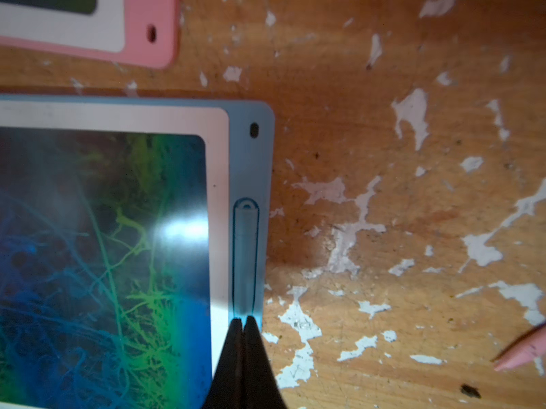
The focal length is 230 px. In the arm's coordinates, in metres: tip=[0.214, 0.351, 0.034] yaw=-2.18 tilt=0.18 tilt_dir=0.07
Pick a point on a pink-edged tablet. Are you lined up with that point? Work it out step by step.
Pink-edged tablet: pixel (126, 31)
Where the gripper would land: (249, 305)
Offset right in the picture ≈ -0.042 m
Offset up in the picture ≈ 0.105 m
Picture right, in the arm's axes = (cos(yaw), sin(yaw)) = (cos(-2.18), sin(-2.18)) = (-0.572, -0.820)
Picture up, in the arm's axes = (-sin(yaw), cos(yaw)) = (0.820, -0.572)
Move = offset right × picture right + offset up × picture up = -0.042 × (-0.572, -0.820) + 0.105 × (0.820, -0.572) = (0.110, -0.026) m
New position = tip + move = (0.214, 0.351) + (0.110, -0.026) = (0.324, 0.325) m
Length of the move = √(0.110² + (-0.026)²) = 0.113 m
Lined up (within 0.02 m)? 0.113 ≥ 0.02, so no
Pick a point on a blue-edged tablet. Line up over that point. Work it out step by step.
Blue-edged tablet: pixel (97, 205)
Where the gripper would land: (249, 305)
Offset right in the picture ≈ -0.062 m
Offset up in the picture ≈ 0.047 m
Picture right, in the arm's axes = (cos(yaw), sin(yaw)) = (cos(-2.18), sin(-2.18)) = (-0.572, -0.820)
Picture up, in the arm's axes = (-sin(yaw), cos(yaw)) = (0.820, -0.572)
Move = offset right × picture right + offset up × picture up = -0.062 × (-0.572, -0.820) + 0.047 × (0.820, -0.572) = (0.074, 0.024) m
New position = tip + move = (0.214, 0.351) + (0.074, 0.024) = (0.288, 0.375) m
Length of the move = √(0.074² + 0.024²) = 0.078 m
Already lined up (within 0.02 m)? 0.078 ≥ 0.02, so no
